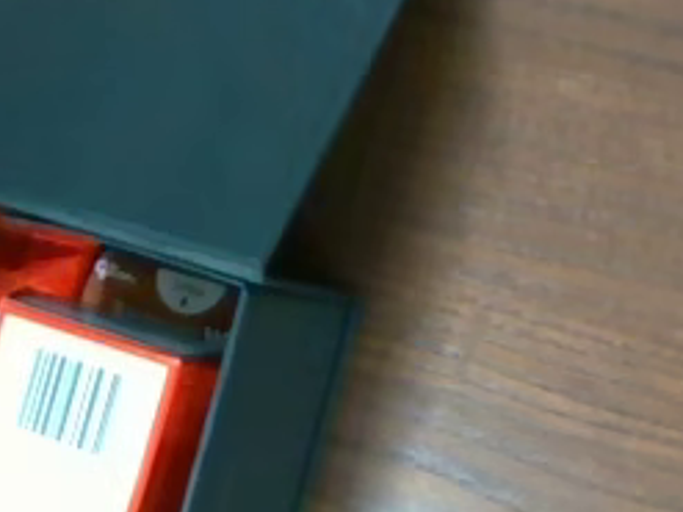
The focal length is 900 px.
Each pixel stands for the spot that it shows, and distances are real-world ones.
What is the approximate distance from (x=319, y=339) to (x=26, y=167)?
0.320 ft

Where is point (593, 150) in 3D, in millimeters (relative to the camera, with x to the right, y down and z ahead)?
(81, -34, 283)

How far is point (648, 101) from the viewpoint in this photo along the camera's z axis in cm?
27.9

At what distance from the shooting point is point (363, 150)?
0.309 meters

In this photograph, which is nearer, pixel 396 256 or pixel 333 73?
pixel 333 73

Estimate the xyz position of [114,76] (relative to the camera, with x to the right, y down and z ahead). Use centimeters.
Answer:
(-6.5, -5.2, 27.5)

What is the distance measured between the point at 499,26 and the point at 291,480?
0.163 meters

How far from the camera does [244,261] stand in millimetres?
231

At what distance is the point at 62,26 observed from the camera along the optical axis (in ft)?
0.951

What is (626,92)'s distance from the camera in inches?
11.07

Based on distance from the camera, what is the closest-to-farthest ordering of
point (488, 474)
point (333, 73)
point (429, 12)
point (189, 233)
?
point (189, 233)
point (333, 73)
point (488, 474)
point (429, 12)

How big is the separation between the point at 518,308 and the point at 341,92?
90 millimetres

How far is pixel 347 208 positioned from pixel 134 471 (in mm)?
115

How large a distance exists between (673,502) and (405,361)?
9.7 cm

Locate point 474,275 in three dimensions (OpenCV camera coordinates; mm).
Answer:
(44, 7, 293)

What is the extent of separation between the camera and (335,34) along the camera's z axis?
0.269 m

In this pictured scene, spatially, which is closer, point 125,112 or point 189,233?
point 189,233

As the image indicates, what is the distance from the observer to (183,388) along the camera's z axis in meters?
0.244

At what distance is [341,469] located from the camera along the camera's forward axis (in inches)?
11.91

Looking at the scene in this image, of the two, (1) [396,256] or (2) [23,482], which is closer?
(2) [23,482]

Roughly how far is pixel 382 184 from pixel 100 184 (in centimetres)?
9.5

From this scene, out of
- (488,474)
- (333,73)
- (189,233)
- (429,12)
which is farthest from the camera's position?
(429,12)

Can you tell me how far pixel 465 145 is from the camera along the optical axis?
11.72 inches
